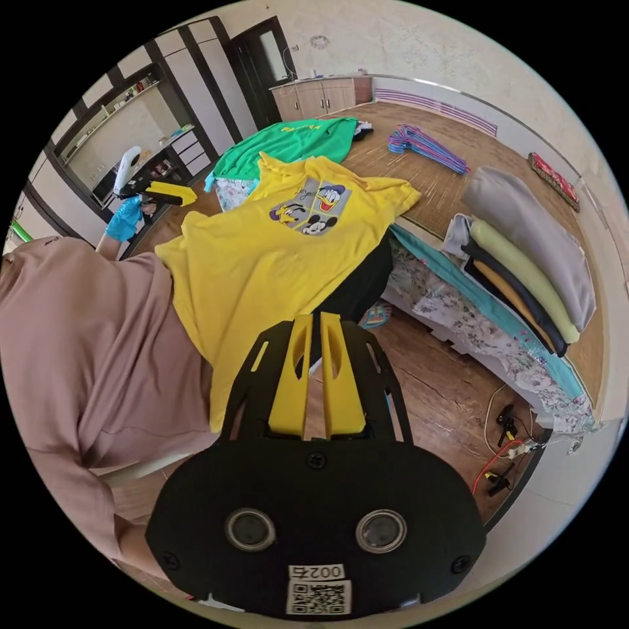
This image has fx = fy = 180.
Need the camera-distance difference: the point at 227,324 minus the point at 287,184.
-28.3 centimetres
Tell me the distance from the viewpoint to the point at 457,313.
57.5 centimetres
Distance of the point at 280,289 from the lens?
35.2 centimetres
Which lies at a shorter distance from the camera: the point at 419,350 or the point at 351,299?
The point at 351,299
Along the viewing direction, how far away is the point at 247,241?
46.8 centimetres
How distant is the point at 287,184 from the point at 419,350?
109.3 centimetres
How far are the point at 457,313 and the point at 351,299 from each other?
47.3 centimetres
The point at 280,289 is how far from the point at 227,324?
12.0 centimetres
